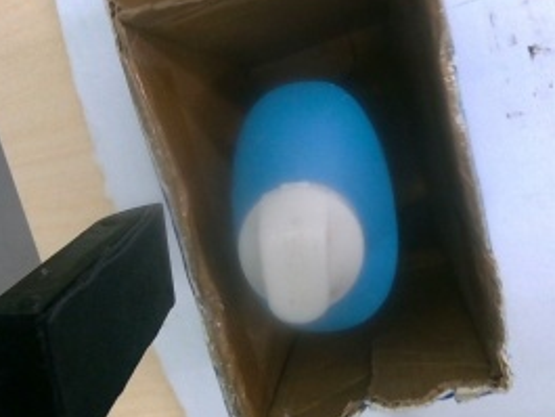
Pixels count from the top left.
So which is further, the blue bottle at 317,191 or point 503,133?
Point 503,133.
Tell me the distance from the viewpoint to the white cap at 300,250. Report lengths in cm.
Around 10.8 cm.
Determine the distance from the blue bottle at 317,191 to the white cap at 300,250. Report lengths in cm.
Around 1.7 cm.
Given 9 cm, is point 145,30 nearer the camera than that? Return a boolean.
False
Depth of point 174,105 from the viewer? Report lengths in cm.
Around 16.6 cm.
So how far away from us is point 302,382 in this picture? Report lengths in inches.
Around 7.0 in.
